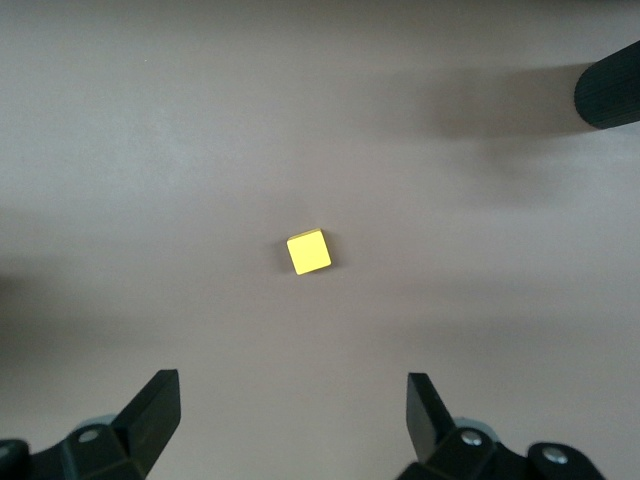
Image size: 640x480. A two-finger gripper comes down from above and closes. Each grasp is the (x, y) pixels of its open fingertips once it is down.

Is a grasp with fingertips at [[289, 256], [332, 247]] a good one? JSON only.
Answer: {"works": true}

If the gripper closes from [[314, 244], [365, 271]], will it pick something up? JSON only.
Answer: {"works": false, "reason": "finger_hits_object"}

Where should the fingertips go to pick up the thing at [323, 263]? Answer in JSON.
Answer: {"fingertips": [[286, 257], [333, 242]]}

